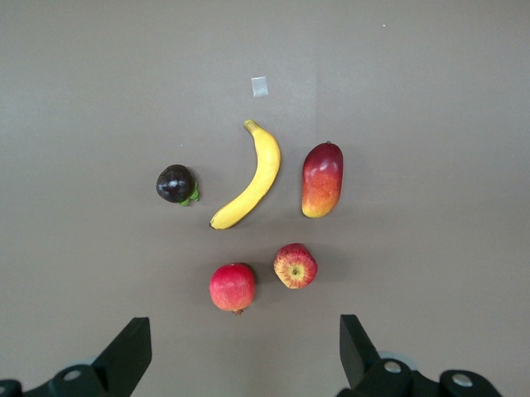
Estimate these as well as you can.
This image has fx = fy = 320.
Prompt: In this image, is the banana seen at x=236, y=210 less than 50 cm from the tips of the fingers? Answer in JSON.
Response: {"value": true}

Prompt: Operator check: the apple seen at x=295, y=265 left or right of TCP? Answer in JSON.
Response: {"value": "right"}

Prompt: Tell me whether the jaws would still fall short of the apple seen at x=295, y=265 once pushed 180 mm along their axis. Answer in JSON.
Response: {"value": true}

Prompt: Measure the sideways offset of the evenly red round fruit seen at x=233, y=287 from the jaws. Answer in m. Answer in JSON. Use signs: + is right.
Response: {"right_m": -0.046}

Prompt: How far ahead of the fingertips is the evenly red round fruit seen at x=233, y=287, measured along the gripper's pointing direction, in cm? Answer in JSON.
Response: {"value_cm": 34.6}

